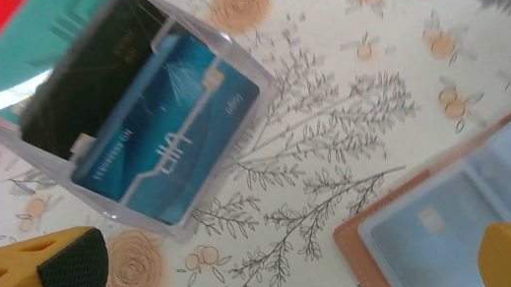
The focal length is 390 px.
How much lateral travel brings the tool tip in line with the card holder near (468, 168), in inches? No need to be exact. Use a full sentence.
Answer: With respect to the gripper tips, the lateral displacement of the card holder near (468, 168) is 3 in right.
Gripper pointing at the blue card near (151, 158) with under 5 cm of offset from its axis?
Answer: no
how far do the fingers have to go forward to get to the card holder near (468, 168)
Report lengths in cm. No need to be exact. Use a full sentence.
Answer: Counting only the direction the gripper points, the card holder near (468, 168) is ahead of the jaw tips by 8 cm.
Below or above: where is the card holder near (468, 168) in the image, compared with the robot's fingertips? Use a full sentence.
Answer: In the image, the card holder near (468, 168) is above the robot's fingertips.
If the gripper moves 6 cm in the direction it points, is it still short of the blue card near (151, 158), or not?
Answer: yes
